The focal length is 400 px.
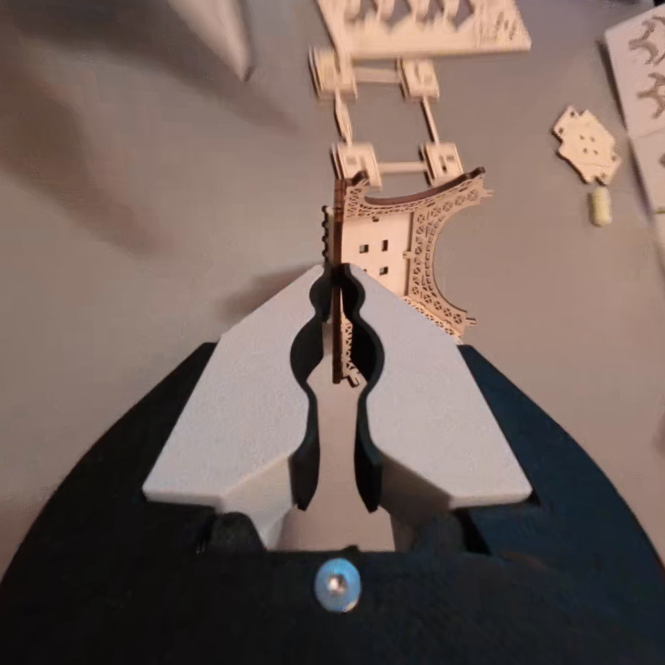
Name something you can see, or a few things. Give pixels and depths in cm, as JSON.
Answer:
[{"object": "wooden lattice tower-base assembly", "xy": [408, 244], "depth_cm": 16.5}]

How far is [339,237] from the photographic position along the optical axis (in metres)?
0.135

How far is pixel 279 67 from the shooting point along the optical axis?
0.216 m

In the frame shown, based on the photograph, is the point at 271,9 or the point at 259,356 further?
the point at 271,9

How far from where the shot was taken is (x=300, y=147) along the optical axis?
0.213 m

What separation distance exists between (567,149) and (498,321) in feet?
0.492

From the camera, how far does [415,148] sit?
23.9cm

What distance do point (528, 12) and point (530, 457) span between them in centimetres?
37.2

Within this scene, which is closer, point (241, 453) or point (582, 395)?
point (241, 453)

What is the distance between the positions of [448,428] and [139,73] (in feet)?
0.713

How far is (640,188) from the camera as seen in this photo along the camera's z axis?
11.95 inches

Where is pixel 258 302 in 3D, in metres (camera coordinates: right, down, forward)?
(-0.035, -0.015, 0.194)

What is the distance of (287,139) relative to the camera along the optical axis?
211 millimetres

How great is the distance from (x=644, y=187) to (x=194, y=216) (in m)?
0.334

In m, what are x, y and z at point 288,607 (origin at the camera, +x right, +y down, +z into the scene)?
(-0.005, 0.032, 0.050)

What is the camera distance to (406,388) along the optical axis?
84 millimetres

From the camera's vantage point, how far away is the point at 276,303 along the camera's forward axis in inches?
4.25
